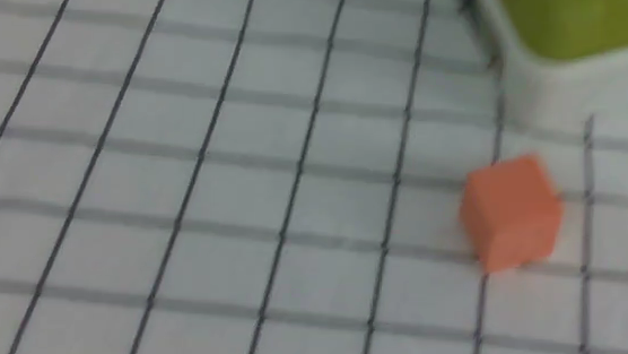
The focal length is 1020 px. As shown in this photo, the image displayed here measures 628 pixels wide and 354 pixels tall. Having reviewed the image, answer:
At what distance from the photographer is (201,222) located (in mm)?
506

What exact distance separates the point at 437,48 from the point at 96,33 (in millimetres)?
188

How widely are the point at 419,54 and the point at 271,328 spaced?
19.0cm

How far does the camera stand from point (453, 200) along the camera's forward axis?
51.2cm

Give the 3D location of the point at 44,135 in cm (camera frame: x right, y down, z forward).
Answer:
(-13.3, -2.2, 53.9)

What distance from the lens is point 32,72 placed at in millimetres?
562

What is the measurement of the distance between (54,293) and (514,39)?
0.238 meters

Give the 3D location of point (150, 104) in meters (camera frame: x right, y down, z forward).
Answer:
(-0.084, -0.038, 0.552)

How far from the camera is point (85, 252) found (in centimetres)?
49.5

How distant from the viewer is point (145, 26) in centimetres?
58.8

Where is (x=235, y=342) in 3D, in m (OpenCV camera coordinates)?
(-0.033, 0.072, 0.464)

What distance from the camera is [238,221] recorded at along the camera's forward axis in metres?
0.506

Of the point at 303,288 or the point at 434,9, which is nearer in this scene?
the point at 303,288

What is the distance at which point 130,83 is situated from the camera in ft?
1.838

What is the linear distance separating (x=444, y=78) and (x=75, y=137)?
195 mm

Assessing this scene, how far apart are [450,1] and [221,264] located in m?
0.220

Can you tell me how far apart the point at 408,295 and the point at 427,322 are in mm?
16

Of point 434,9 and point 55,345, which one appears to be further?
point 434,9

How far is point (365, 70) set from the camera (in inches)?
22.40

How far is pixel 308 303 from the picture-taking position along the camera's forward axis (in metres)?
0.477
